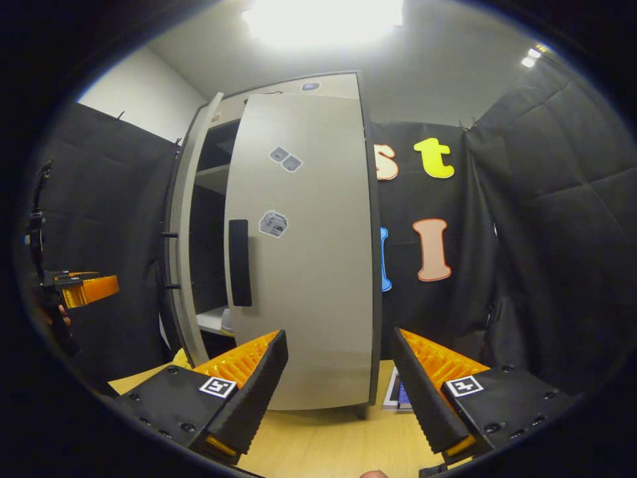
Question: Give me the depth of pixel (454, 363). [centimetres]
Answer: 7.5 centimetres.

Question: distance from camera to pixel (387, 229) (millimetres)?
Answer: 961 millimetres or so.

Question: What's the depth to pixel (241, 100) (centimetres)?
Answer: I'd estimate 45.6 centimetres.

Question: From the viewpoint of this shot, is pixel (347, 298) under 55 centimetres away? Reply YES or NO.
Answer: YES

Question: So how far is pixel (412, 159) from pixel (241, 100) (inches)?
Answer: Approximately 35.1 inches.

